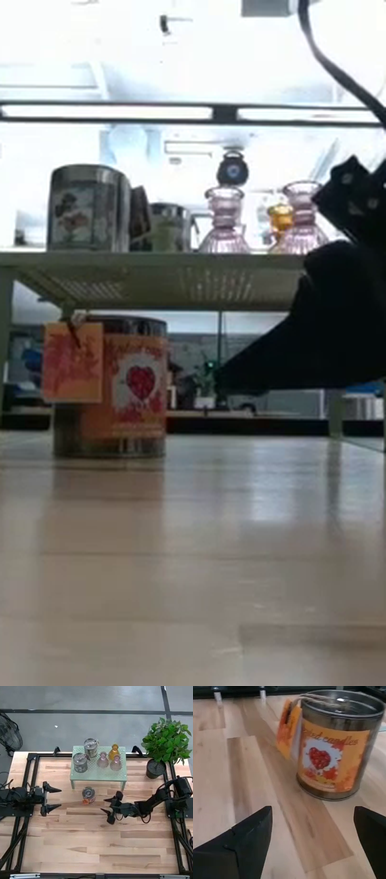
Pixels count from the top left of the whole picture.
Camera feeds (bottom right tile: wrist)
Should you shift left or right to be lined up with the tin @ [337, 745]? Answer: right
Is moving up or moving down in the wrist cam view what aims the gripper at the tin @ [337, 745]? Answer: up
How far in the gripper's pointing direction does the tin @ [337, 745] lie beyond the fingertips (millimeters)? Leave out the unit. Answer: 48
